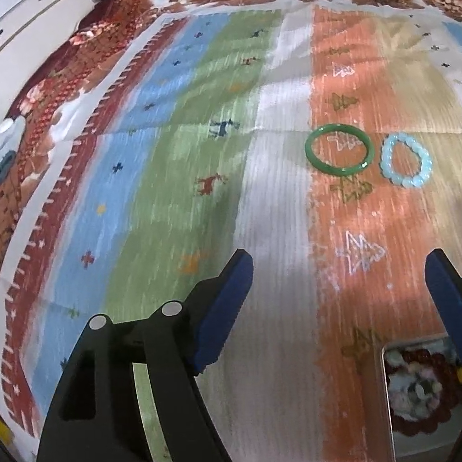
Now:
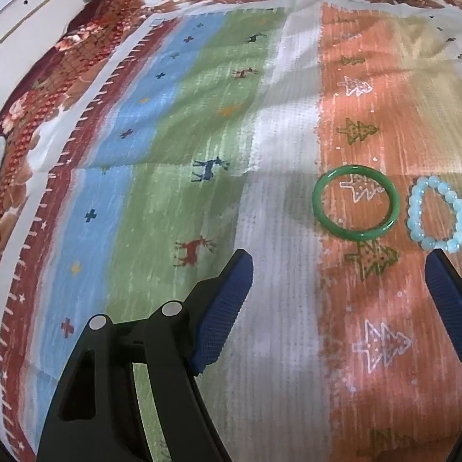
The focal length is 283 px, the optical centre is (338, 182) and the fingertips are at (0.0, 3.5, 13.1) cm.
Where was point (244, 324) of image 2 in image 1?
[248, 233]
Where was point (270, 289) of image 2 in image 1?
[271, 208]
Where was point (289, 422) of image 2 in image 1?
[281, 315]
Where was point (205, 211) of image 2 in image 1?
[219, 156]
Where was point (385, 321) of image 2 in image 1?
[362, 233]
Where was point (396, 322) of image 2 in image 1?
[371, 235]
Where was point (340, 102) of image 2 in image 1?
[328, 81]
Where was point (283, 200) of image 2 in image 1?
[281, 148]
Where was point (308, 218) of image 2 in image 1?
[301, 160]
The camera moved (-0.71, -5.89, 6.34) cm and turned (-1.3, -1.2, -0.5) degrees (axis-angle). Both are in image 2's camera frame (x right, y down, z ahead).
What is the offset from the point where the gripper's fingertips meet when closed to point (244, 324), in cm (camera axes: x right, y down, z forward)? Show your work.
Same point in image 1: (248, 233)
Lens distortion: too large to triangulate
Depth by eye: about 17.0 cm
Right of the camera: about -6.5 cm
Down from the camera: about 9.8 cm
From the fingertips = (right, down, depth) - fingertips = (-6.5, 9.8, 17.0) - (0.0, 3.5, 13.1) = (-6.5, 6.3, 3.9) cm
Would closing now pinch that exact spot? no
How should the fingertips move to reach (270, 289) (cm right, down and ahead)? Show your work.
Same point in image 1: (271, 208)
Lens distortion: too large to triangulate
Depth by eye: about 18.8 cm
Right of the camera: about -4.9 cm
Down from the camera: about 7.6 cm
From the fingertips = (right, down, depth) - fingertips = (-4.9, 7.6, 18.8) - (0.0, 3.5, 13.1) = (-4.9, 4.1, 5.7) cm
Would closing now pinch that exact spot? no
